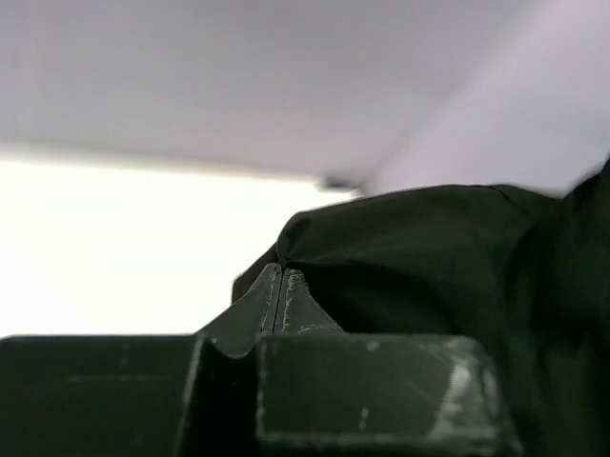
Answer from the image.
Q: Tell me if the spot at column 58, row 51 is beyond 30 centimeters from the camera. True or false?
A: true
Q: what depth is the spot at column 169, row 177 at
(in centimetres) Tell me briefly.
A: The depth is 72.6 centimeters.
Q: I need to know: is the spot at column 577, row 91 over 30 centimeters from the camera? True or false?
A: true
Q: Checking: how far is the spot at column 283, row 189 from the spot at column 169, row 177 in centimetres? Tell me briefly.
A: Roughly 27.4 centimeters in a straight line.
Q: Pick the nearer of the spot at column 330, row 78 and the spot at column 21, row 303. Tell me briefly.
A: Closer: the spot at column 21, row 303
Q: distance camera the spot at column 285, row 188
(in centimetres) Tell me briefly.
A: Its depth is about 90.0 centimeters.
